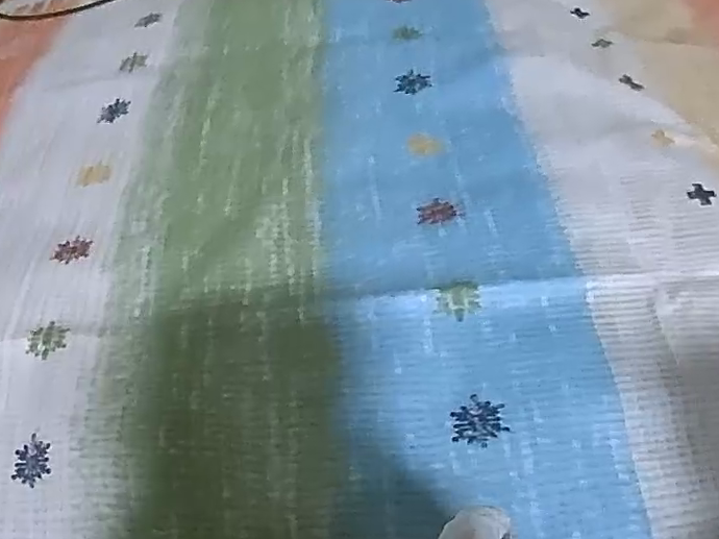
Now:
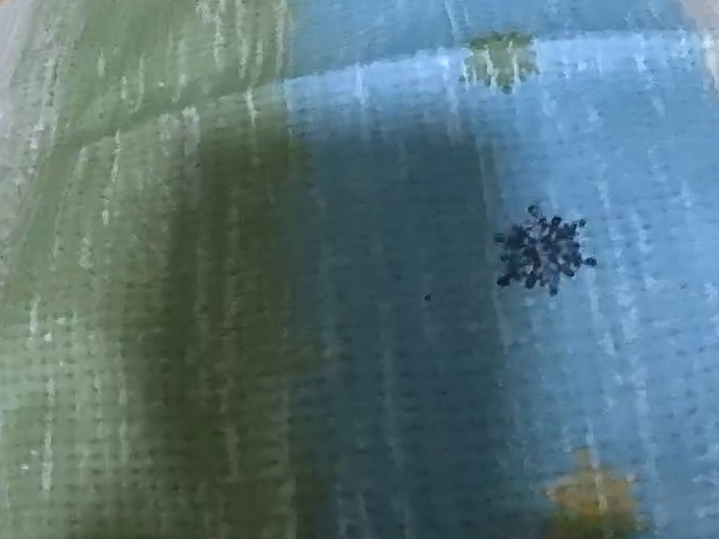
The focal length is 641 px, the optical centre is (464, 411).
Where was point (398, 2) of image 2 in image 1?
[393, 251]
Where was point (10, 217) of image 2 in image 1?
[130, 366]
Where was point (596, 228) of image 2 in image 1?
[510, 409]
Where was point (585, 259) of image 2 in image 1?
[503, 427]
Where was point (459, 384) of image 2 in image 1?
[429, 497]
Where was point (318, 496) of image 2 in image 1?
out of view
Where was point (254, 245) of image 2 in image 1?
[308, 410]
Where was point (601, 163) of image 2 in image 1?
[515, 369]
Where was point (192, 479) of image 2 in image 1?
out of view
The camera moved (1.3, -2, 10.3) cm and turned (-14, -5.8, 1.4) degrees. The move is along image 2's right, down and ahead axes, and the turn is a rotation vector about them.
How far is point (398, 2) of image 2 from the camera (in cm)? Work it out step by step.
Same point in image 1: (393, 251)
Lens distortion: too large to triangulate
Depth by eye: about 16.0 cm
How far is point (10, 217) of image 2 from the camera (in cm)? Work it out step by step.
Same point in image 1: (130, 366)
Lens distortion: too large to triangulate
Depth by eye: about 14.4 cm
